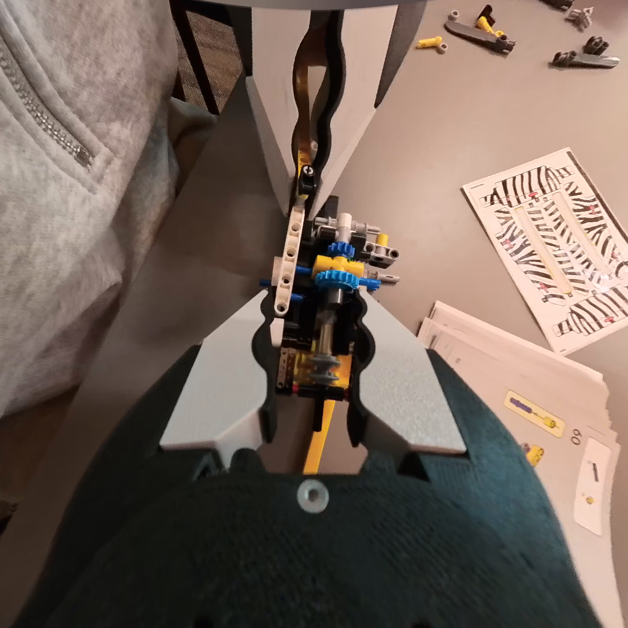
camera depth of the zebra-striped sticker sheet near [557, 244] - 0.204 m
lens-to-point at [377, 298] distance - 0.189 m
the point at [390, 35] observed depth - 0.120 m
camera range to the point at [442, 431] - 0.065 m
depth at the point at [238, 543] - 0.044 m
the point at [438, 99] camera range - 0.224 m
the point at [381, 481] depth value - 0.052 m
